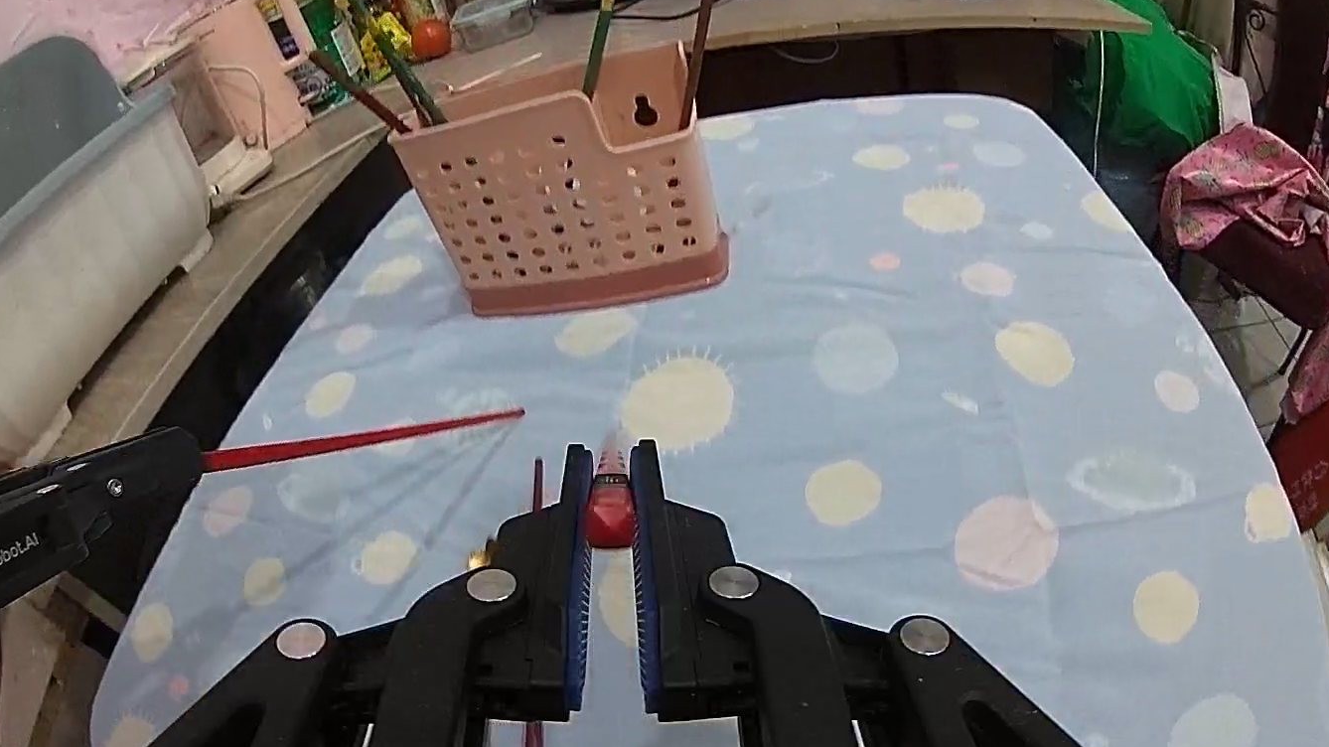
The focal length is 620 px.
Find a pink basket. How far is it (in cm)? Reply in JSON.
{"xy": [557, 199], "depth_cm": 36.9}
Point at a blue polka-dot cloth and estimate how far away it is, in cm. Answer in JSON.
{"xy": [944, 391], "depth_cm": 28.0}
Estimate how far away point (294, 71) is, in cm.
86.2
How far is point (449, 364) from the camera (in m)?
0.412
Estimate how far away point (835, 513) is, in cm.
25.3
